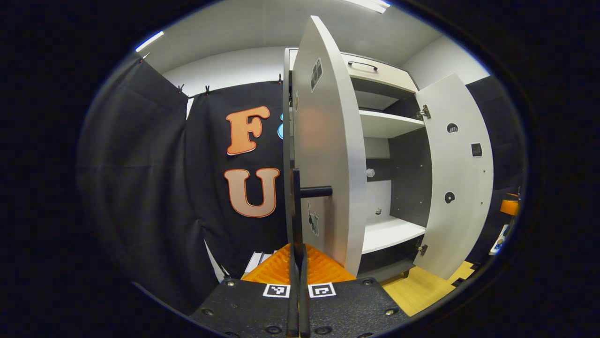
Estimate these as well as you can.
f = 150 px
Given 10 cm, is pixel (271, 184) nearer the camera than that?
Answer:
no
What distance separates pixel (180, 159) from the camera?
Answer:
about 18.3 cm
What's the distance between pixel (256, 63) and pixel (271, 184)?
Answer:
about 26.4 cm
